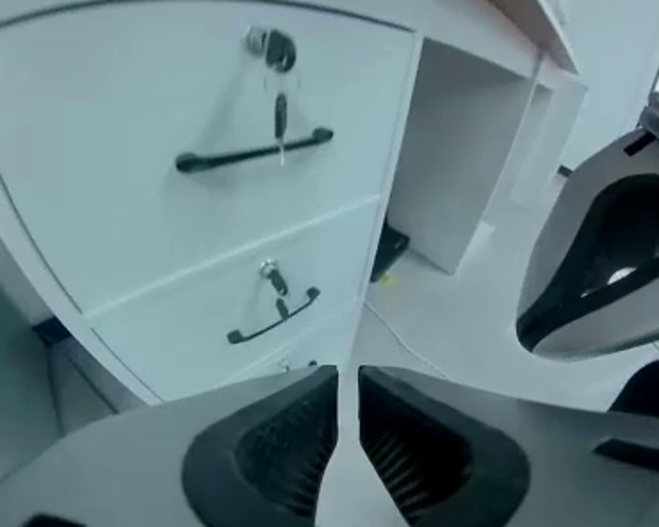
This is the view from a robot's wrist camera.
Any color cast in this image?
Yes, bluish-green tint

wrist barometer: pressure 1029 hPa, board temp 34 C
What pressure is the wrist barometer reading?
1029 hPa

I'm trying to figure out if point 455,200 or point 503,89 is closer to the camera. Which?
point 503,89

Compare the depth of the black bar handle near 253,152 and the lock near 276,54; which is closer to the camera?
lock

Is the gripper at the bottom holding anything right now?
No, nothing

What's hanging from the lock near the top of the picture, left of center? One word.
Keys

